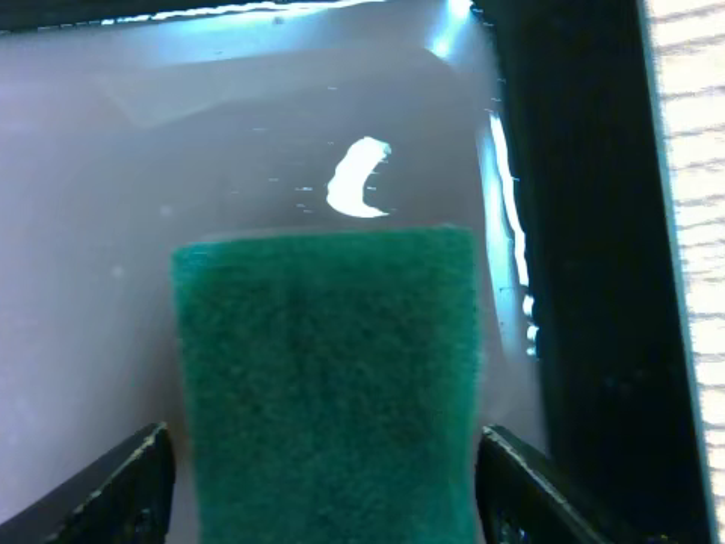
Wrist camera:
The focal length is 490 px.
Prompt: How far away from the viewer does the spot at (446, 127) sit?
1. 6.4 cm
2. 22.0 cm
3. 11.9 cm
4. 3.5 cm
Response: 3

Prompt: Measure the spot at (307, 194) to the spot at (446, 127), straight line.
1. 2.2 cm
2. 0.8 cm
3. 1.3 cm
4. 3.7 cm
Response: 4

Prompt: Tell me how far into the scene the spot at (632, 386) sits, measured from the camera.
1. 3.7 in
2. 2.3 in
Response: 1

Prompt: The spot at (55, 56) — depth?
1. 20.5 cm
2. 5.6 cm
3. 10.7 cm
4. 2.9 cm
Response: 3

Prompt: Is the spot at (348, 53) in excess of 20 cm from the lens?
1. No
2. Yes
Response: 1

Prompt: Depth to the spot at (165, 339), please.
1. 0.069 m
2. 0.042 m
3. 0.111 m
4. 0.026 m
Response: 3

